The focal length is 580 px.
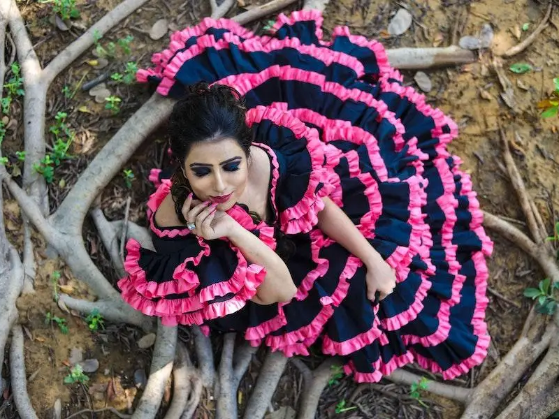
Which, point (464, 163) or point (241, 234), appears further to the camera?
point (464, 163)

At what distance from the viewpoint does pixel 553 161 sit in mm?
3826

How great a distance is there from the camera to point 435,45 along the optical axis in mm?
4023

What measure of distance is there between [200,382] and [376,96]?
200 centimetres

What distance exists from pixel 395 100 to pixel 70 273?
7.26 feet

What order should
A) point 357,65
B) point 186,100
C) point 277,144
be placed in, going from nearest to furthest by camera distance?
point 186,100 → point 277,144 → point 357,65

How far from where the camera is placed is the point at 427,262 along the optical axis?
10.8ft

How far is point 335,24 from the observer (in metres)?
4.01

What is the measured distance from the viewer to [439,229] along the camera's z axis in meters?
3.45

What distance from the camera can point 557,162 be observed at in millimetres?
3820

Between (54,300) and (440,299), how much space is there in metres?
2.23

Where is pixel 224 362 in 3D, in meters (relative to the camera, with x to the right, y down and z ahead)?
(-0.32, 0.91, 3.40)

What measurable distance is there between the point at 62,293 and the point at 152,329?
55cm

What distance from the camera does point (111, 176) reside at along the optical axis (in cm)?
345

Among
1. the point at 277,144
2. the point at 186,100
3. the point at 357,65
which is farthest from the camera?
the point at 357,65

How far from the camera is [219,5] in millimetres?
3864

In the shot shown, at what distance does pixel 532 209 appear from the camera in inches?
148

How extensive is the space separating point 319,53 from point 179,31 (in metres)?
0.97

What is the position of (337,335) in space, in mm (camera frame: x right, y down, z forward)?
(324, 699, 3192)

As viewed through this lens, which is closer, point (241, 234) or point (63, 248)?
point (241, 234)

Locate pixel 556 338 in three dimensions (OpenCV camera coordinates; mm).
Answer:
(1697, 790, 3511)

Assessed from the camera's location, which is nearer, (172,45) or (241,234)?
(241,234)

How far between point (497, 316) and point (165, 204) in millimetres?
2288
